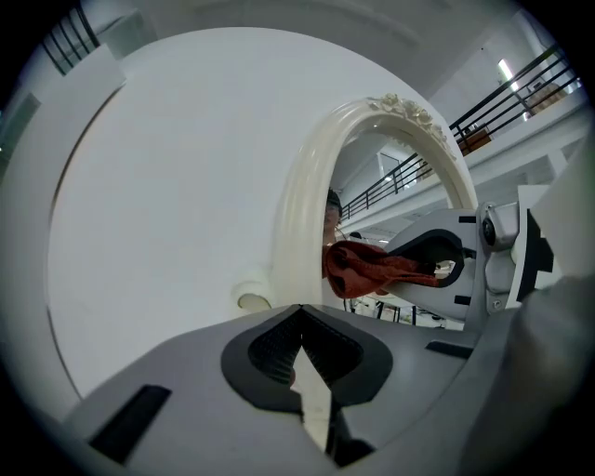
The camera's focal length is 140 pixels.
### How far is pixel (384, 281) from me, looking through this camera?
Roughly 10.8 centimetres

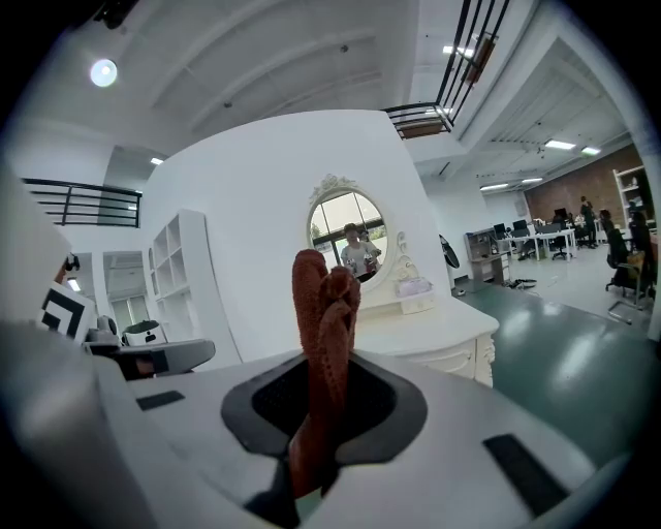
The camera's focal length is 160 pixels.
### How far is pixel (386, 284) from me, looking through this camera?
Roughly 80.8 centimetres

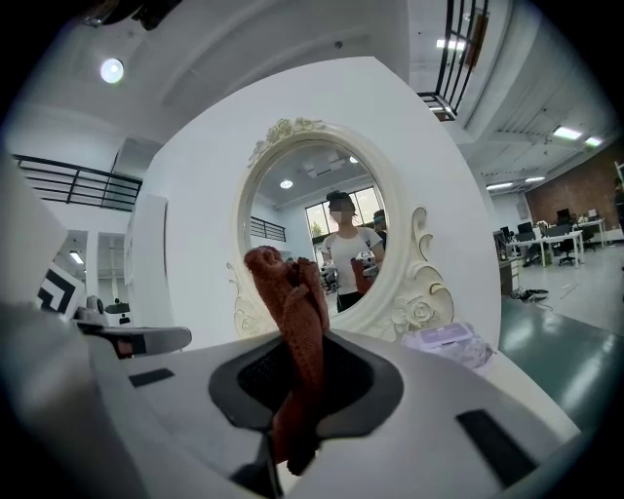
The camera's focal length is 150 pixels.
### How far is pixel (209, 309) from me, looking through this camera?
Roughly 53.8 centimetres

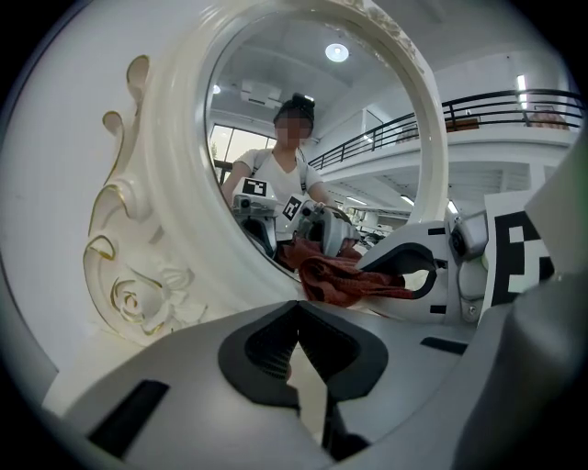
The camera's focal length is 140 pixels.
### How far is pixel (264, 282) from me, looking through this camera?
Roughly 12.7 centimetres

